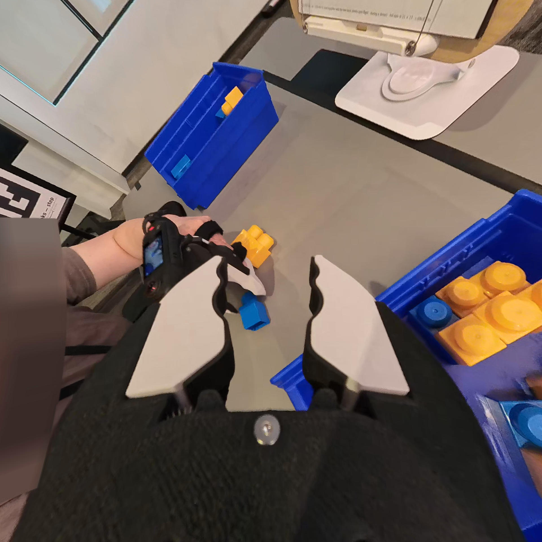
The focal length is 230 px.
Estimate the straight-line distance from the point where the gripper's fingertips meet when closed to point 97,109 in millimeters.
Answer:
3044

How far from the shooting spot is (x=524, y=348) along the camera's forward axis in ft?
0.73

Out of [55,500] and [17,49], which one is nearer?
[55,500]

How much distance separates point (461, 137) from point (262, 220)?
0.32 meters

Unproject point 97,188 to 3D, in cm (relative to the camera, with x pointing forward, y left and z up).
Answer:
(239.6, 183.1, 87.3)

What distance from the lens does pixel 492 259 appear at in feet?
0.84

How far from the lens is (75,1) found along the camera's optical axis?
176.4 centimetres

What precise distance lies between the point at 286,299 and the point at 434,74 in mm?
425

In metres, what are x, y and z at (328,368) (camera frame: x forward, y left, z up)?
(0.068, -0.017, -0.029)

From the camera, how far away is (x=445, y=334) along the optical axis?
7.72 inches

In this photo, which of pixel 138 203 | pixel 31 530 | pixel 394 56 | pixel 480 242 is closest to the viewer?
pixel 31 530

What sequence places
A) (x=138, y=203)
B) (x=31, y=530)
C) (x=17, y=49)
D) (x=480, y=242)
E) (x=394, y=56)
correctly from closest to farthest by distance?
(x=31, y=530) → (x=480, y=242) → (x=394, y=56) → (x=138, y=203) → (x=17, y=49)

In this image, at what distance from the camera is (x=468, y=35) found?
0.20m

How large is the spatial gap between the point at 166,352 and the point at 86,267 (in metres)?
0.50

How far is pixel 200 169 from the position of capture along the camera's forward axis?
0.47m

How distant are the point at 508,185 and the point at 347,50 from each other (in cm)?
43.8

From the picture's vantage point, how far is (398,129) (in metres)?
0.36

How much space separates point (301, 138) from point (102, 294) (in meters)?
2.26

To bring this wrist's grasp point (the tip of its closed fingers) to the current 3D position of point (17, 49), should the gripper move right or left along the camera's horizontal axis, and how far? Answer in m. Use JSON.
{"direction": "left", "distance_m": 1.975}

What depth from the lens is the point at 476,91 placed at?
1.062ft

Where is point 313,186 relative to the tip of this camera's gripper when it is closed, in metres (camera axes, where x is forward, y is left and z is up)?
(0.268, -0.079, 0.147)

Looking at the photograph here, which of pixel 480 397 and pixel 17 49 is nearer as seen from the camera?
pixel 480 397

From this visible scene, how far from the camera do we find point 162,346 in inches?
2.90

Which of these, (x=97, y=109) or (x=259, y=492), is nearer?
(x=259, y=492)

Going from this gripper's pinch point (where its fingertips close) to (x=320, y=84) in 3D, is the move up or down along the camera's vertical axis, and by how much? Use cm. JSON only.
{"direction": "up", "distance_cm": 39.4}

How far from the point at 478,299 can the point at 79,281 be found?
0.61m

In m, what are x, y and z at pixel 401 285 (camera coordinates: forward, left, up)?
(0.207, -0.119, -0.013)
